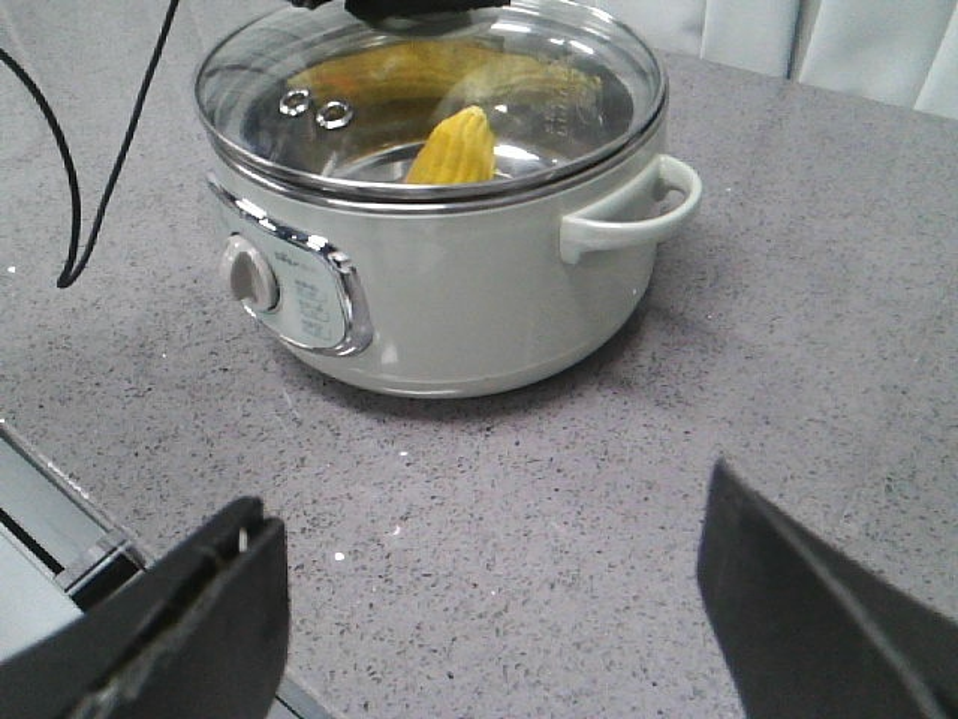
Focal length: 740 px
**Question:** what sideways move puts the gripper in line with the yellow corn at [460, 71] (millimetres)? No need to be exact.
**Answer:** 15 mm to the left.

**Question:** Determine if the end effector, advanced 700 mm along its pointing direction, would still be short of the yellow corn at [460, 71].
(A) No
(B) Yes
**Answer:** (A)

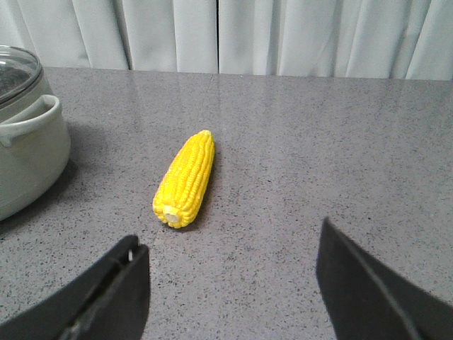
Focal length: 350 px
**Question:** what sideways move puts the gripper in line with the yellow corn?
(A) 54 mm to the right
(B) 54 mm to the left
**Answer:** (B)

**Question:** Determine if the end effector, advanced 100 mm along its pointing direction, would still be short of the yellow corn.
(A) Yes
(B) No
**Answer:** (A)

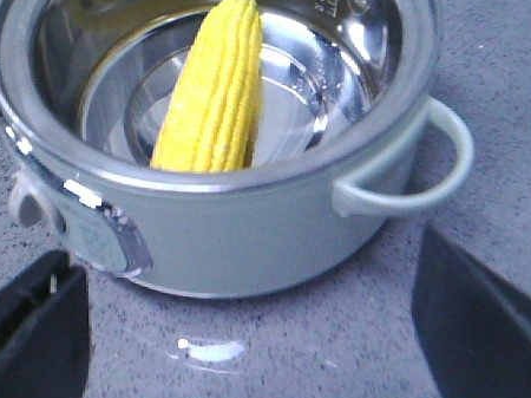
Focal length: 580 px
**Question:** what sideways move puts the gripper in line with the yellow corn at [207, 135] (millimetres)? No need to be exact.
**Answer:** 20 mm to the left.

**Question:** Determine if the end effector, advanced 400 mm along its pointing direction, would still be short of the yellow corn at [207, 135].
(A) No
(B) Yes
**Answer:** (A)

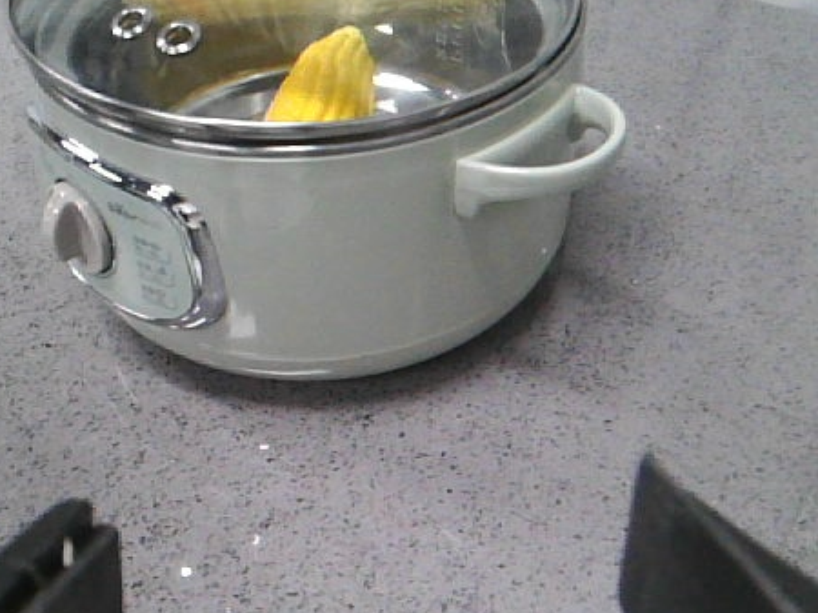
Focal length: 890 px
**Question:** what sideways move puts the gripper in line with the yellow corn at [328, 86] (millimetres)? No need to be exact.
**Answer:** 15 mm to the left.

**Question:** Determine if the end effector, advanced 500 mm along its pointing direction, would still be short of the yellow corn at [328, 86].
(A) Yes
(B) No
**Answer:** (B)

